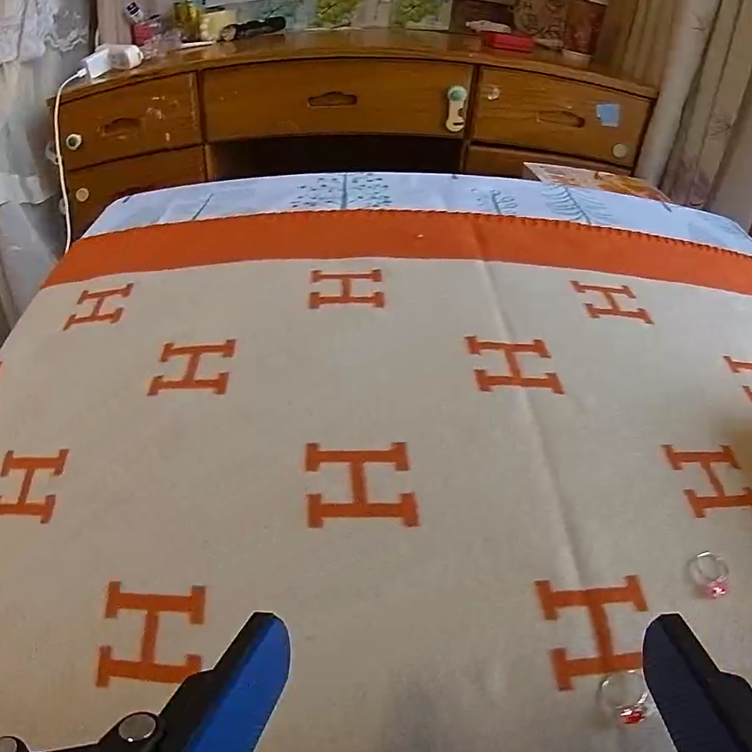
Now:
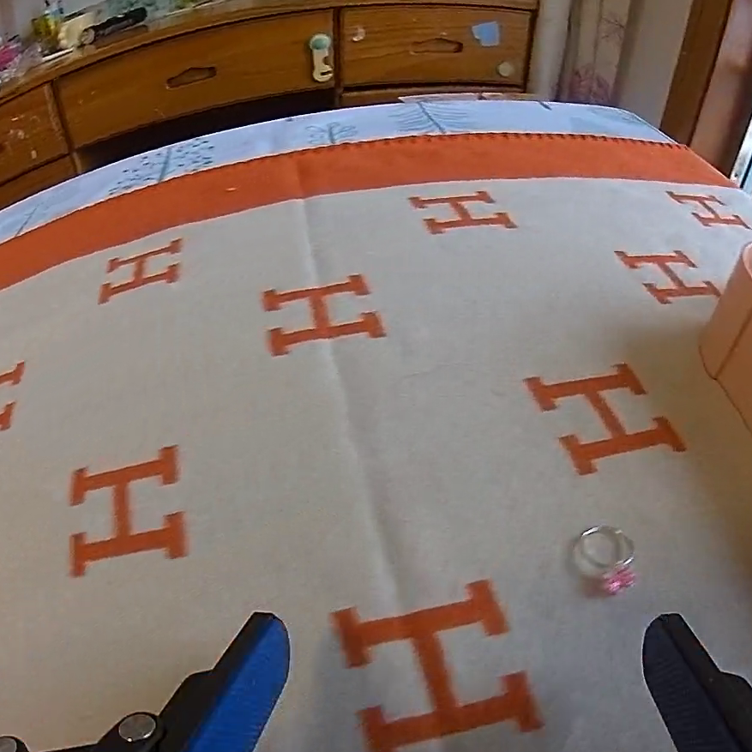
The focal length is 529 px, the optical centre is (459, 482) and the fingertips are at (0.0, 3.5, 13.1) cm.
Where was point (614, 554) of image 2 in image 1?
[716, 572]
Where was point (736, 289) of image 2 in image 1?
out of view
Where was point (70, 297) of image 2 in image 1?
[273, 293]
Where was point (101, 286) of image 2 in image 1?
[309, 293]
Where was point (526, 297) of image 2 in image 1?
[661, 382]
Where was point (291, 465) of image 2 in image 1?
[501, 475]
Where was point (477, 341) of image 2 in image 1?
[628, 411]
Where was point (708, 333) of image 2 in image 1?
out of view
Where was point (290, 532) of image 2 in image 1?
[503, 524]
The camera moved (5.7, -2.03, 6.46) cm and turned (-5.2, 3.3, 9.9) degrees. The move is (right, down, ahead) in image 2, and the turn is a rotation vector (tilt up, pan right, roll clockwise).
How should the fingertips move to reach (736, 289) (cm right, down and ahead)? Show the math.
Same point in image 1: out of view, so can't triangulate
Depth by eye ≈ 17.6 cm
Right of the camera ≈ 10.8 cm
Down from the camera ≈ -7.6 cm
From the fingertips = (right, down, depth) − fingertips = (10.8, -7.6, 17.6) − (0.0, 3.5, 13.1) = (10.8, -11.1, 4.5) cm
If I closed now, would that point be between the fingertips? no
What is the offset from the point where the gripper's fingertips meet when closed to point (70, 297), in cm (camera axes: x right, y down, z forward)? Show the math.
Same point in image 1: (273, 293)
Lens distortion: too large to triangulate
Depth by eye ≈ 21.0 cm
Right of the camera ≈ -20.5 cm
Down from the camera ≈ -9.8 cm
From the fingertips = (right, down, depth) − fingertips = (-20.5, -9.8, 21.0) − (0.0, 3.5, 13.1) = (-20.5, -13.3, 7.9) cm
If I closed now, would that point be between the fingertips? no
